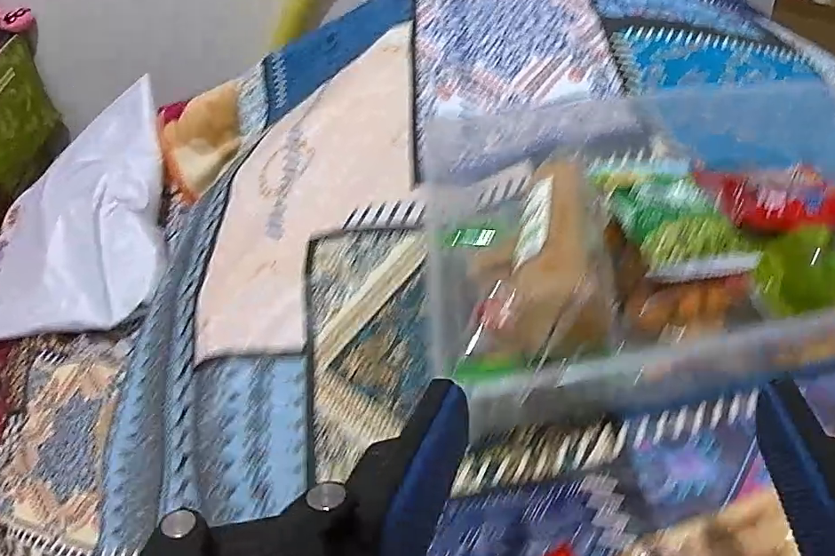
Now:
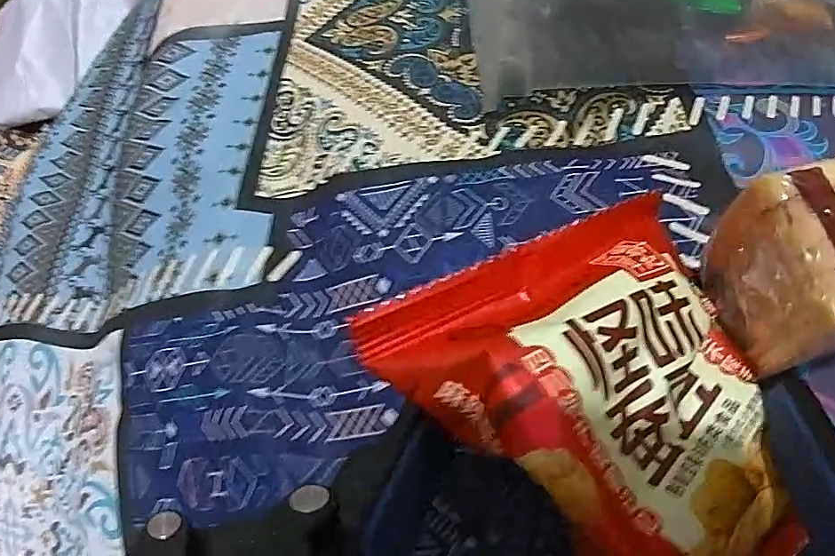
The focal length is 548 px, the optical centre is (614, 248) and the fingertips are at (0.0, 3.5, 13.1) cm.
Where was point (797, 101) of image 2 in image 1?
[701, 410]
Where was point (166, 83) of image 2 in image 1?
[220, 402]
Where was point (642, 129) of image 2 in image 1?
[581, 459]
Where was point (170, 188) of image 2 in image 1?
[247, 498]
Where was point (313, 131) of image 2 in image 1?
[347, 464]
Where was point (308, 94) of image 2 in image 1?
[338, 429]
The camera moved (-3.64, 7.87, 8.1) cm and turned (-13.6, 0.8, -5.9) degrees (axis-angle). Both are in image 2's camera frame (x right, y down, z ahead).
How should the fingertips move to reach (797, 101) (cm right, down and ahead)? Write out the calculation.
Match in image 1: (701, 410)
Lens distortion: too large to triangulate
Depth ≈ 19.8 cm
Right of the camera ≈ 7.0 cm
Down from the camera ≈ -5.7 cm
Offset = (right, down, depth) - fingertips = (7.0, -5.7, 19.8) - (0.0, 3.5, 13.1) = (7.0, -9.2, 6.7) cm
Would closing now pinch that exact spot? no
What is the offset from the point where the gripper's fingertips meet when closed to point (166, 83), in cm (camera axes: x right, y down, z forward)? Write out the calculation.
Match in image 1: (220, 402)
Lens distortion: too large to triangulate
Depth ≈ 17.7 cm
Right of the camera ≈ -20.3 cm
Down from the camera ≈ -7.5 cm
Offset = (right, down, depth) - fingertips = (-20.3, -7.5, 17.7) - (0.0, 3.5, 13.1) = (-20.3, -11.0, 4.6) cm
Would closing now pinch that exact spot? no
